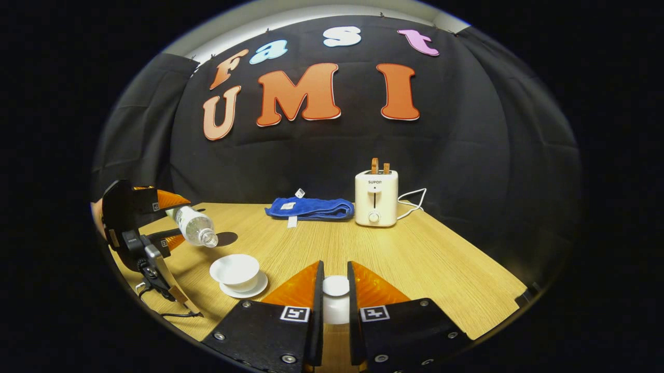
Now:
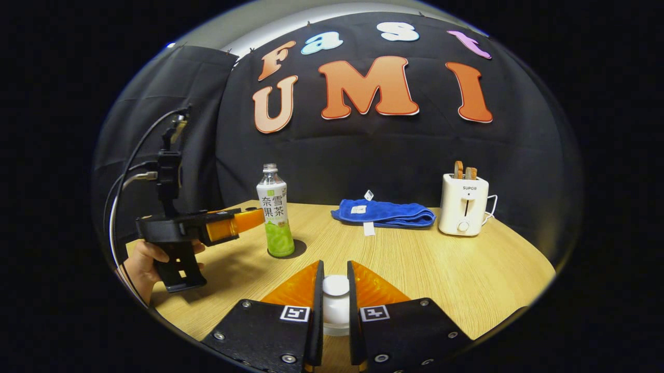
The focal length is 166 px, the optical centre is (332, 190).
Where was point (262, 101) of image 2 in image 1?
[210, 110]
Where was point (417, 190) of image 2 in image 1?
[343, 186]
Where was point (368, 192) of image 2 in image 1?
[299, 191]
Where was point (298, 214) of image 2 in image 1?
[238, 212]
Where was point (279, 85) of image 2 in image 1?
[225, 94]
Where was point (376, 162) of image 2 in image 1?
[303, 163]
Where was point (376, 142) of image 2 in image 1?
[302, 145]
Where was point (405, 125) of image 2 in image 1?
[330, 128]
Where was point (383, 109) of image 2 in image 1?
[308, 115]
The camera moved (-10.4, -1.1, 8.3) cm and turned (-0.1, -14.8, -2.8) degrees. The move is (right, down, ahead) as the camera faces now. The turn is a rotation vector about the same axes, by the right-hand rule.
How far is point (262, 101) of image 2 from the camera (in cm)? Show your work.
Match in image 1: (210, 110)
Lens distortion: too large to triangulate
Depth ≈ 70.3 cm
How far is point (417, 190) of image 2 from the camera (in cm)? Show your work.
Match in image 1: (343, 186)
Lens distortion: too large to triangulate
Depth ≈ 56.2 cm
